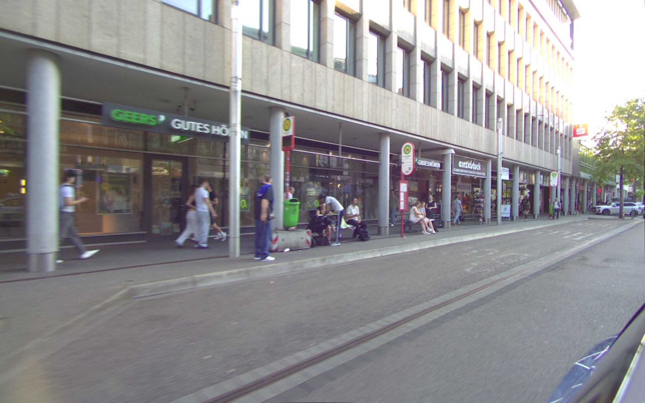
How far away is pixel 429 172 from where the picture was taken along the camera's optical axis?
962 inches

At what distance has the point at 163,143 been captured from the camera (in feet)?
40.3

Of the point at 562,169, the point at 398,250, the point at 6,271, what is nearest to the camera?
the point at 6,271

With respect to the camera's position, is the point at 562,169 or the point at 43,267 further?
the point at 562,169

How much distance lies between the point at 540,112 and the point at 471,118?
12.1 meters

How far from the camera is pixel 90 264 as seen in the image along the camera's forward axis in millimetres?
6534

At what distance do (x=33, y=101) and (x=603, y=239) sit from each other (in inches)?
721

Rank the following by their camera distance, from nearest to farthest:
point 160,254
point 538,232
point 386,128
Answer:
point 160,254, point 386,128, point 538,232

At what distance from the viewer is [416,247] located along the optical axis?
10.0 meters

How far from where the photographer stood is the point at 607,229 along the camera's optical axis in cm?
1758

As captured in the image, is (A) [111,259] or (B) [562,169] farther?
(B) [562,169]

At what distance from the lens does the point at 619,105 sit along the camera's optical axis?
100 ft

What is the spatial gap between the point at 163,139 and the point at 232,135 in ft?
19.7

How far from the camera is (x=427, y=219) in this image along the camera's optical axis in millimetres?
13560

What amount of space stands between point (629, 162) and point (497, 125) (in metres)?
23.7

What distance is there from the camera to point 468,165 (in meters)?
17.8

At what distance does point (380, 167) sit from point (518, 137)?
46.9 feet

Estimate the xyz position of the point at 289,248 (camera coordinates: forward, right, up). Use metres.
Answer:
(8.65, -0.74, -1.26)

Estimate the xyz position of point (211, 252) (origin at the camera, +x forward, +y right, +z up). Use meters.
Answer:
(8.15, -2.61, -1.28)

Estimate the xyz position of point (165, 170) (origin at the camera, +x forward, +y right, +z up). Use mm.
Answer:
(13422, -6128, 1073)

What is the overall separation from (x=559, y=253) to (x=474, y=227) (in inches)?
253

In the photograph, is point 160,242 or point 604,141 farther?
point 604,141

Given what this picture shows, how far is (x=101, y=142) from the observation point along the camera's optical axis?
30.3ft
